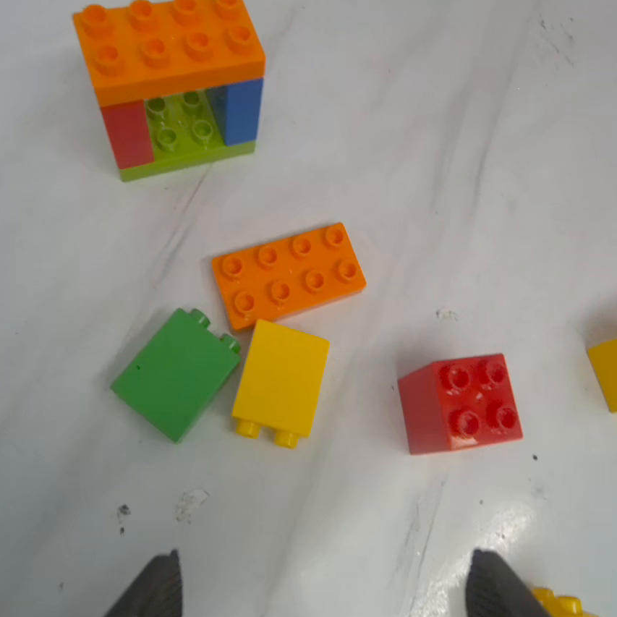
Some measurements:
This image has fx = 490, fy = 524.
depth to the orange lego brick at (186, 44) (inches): 6.9
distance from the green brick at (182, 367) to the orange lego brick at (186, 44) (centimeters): 11.1
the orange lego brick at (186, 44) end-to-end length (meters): 0.061
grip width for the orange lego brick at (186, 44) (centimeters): 3.3
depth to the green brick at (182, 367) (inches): 7.3
